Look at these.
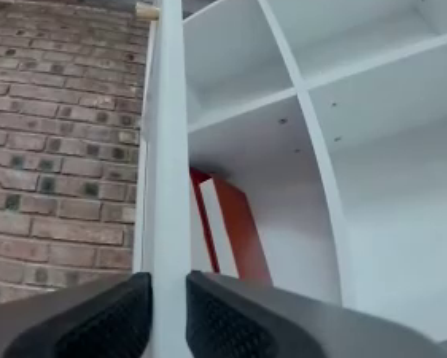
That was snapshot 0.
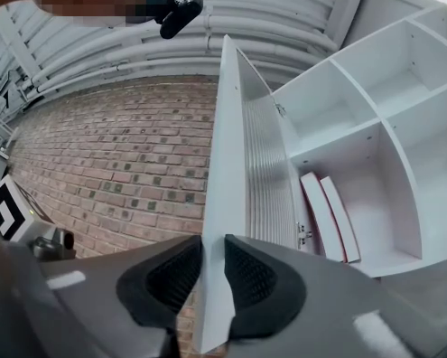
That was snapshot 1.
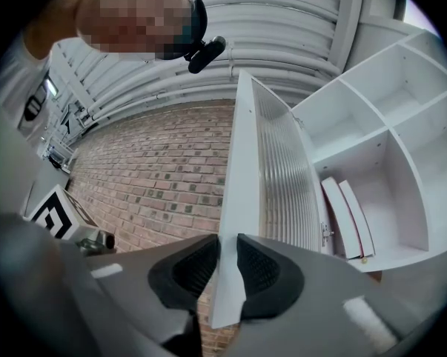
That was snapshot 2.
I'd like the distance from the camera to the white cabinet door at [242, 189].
133 millimeters
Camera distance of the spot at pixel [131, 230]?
530 millimeters
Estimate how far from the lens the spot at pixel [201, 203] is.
567 millimeters
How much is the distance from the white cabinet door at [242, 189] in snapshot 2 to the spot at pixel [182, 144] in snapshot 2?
764 millimeters
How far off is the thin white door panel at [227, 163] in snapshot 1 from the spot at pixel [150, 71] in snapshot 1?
1472 millimeters
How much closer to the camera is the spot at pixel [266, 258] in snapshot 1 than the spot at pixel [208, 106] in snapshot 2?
925 millimeters
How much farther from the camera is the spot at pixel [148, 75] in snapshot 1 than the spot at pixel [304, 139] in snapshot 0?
518 millimeters
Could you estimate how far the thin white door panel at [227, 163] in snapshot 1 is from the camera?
134 millimeters
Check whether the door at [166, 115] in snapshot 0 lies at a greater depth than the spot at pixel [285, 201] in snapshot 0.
no
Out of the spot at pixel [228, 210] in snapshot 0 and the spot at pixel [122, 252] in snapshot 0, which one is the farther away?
the spot at pixel [122, 252] in snapshot 0
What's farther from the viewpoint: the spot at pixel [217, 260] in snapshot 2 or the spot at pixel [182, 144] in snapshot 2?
the spot at pixel [182, 144] in snapshot 2
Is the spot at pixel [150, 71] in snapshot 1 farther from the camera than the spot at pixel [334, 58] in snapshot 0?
yes
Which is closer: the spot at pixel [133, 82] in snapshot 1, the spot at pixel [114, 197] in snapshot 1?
the spot at pixel [114, 197] in snapshot 1
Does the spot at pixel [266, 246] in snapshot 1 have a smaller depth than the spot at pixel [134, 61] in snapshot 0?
yes
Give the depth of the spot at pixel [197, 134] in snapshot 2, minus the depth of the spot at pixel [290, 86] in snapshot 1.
364 millimeters
